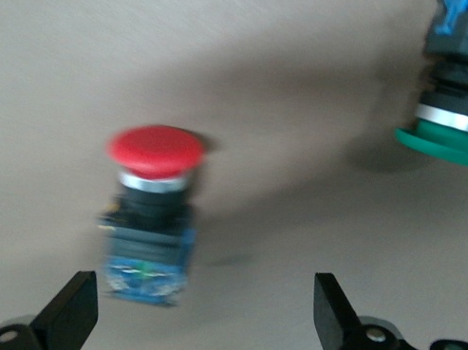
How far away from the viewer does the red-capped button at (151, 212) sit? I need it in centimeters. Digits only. 16.1
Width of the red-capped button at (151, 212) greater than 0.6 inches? Yes.
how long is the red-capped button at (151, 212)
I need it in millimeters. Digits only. 84
